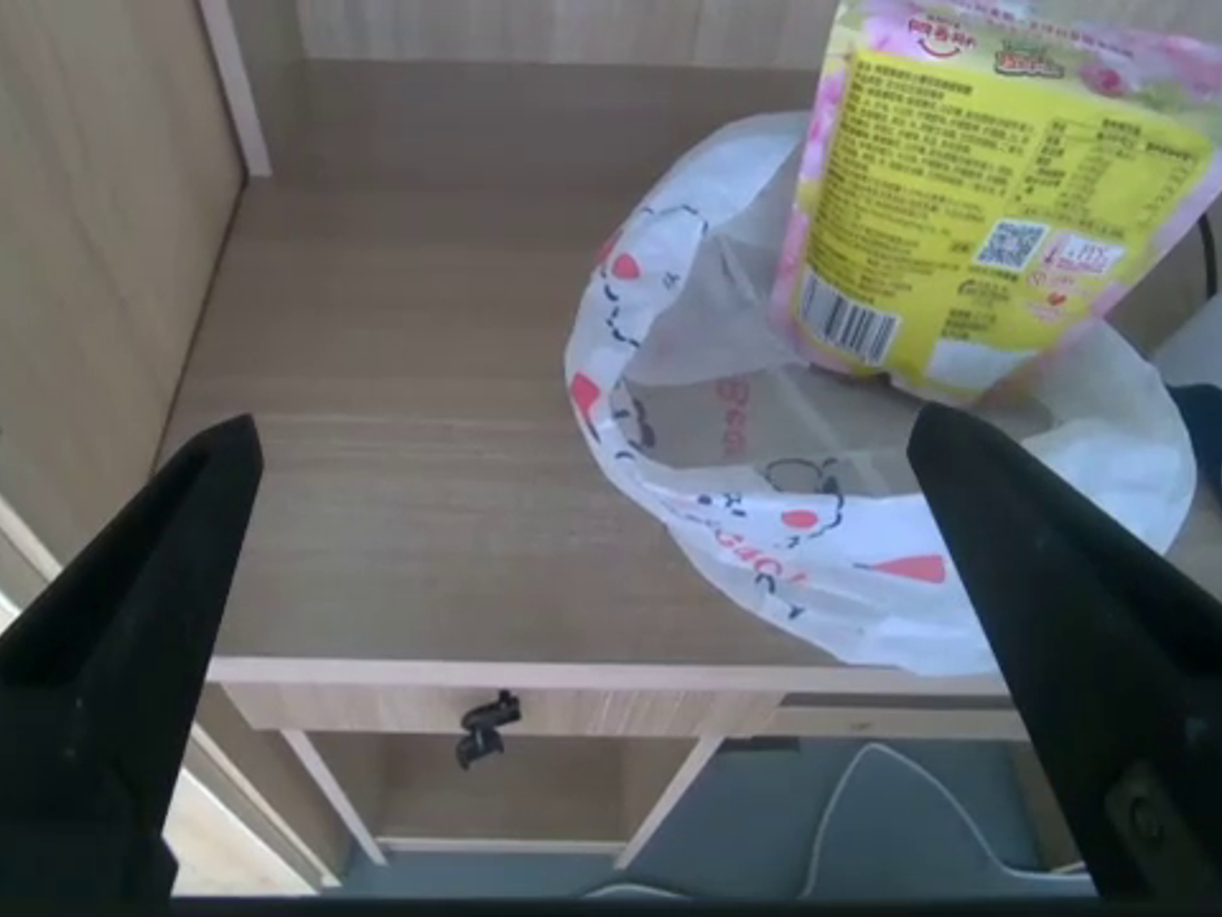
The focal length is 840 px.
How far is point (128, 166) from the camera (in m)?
0.382
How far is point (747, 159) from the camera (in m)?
0.397
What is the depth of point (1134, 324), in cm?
48.6
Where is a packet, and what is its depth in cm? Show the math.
Position in the image: (1022, 149)
Opposite edges: (804, 162), (1174, 244)
Span in the image = sqrt((1174 - 804)^2 + (244 - 162)^2) = 379 px
True span ≈ 16.3 cm
Depth = focal length * true span / span in the image = 840 * 16.3 / 379 = 36.1 cm
